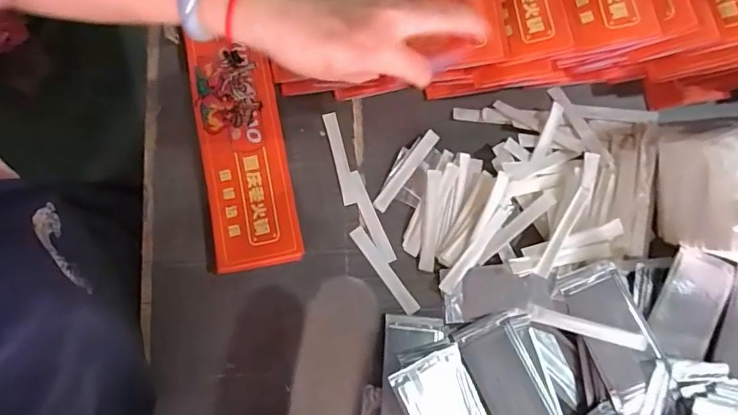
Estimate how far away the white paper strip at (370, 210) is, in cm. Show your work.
Endpoints: (350, 173), (389, 262)
Real size ≈ 9.2 cm
Size in pixels = √((389 - 350)² + (262 - 173)²) = 97 px
Focal length ≈ 480 px
Depth = focal length · real size / size in pixels = 480 · 9.2 / 97 = 45.5 cm
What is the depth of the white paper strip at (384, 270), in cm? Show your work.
Endpoints: (354, 229), (415, 312)
Real size ≈ 9.6 cm
Size in pixels = √((415 - 354)² + (312 - 229)²) = 103 px
Depth = focal length · real size / size in pixels = 480 · 9.6 / 103 = 44.7 cm
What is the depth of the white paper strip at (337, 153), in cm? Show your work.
Endpoints: (328, 113), (351, 205)
Real size ≈ 9.2 cm
Size in pixels = √((351 - 328)² + (205 - 113)²) = 95 px
Depth = focal length · real size / size in pixels = 480 · 9.2 / 95 = 46.5 cm
